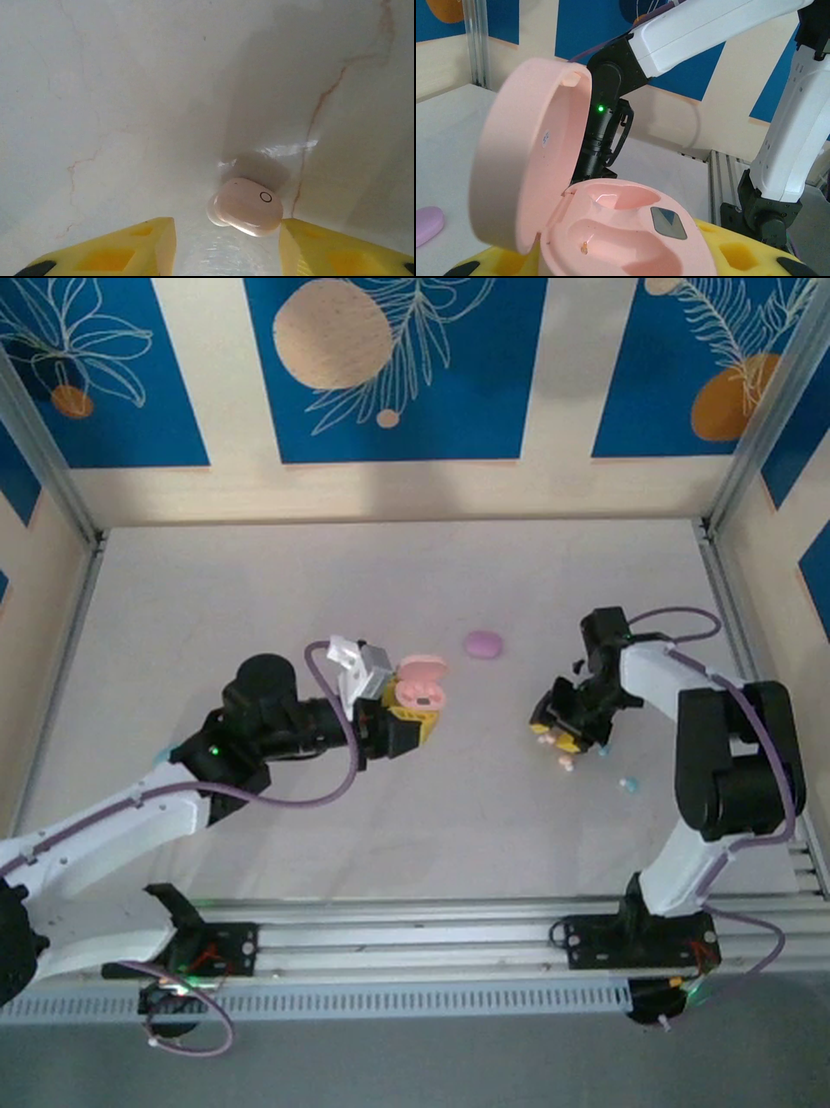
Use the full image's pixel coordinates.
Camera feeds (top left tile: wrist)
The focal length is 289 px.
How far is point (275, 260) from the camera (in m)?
0.116
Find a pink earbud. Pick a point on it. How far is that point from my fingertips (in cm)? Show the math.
Where the fingertips would meet: at (227, 231), depth: about 9.4 cm
Pink earbud: at (245, 206), depth: about 9.0 cm
Forward = object depth - fingertip depth = 9.0 - 9.4 = -0.4 cm
Right of the fingertips: about 0.6 cm
Down from the fingertips: about -0.9 cm
Distance = sqrt(forward^2 + right^2 + down^2) = sqrt((-0.4)^2 + 0.6^2 + (-0.9)^2) = 1.2 cm
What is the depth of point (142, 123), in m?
0.102
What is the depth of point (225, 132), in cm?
9.1
